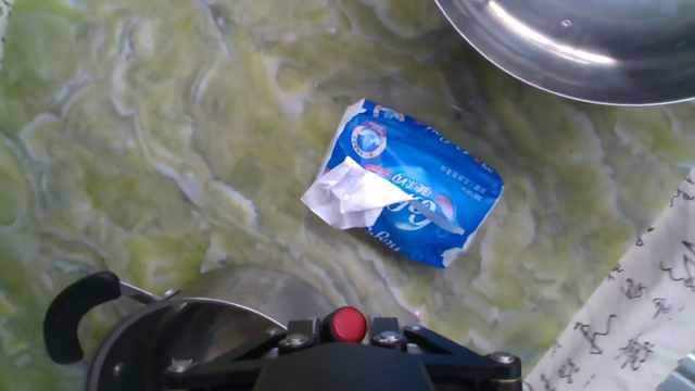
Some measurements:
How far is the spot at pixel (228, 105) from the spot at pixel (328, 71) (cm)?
10.2 centimeters

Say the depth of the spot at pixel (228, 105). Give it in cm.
46.6 centimeters

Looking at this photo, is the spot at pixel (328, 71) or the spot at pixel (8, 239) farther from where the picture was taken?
The spot at pixel (8, 239)

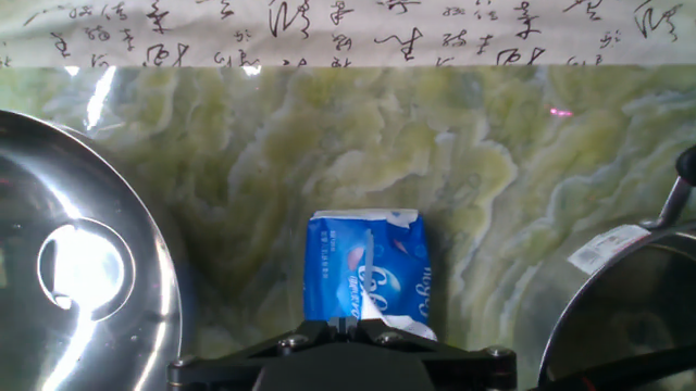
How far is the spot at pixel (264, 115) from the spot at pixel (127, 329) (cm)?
22.8 centimeters

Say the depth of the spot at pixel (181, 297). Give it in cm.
32.3 centimeters

